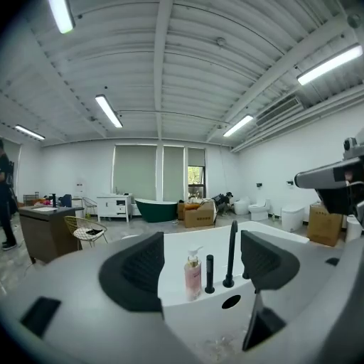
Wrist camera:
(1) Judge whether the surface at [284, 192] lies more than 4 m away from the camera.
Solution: No.
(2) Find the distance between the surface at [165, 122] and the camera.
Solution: 289.8 cm.
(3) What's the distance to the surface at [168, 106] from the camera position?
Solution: 220.5 cm.
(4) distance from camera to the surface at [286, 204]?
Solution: 198.4 cm.
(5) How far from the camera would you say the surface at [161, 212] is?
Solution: 301.9 cm.
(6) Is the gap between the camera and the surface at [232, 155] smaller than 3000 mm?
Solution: No.
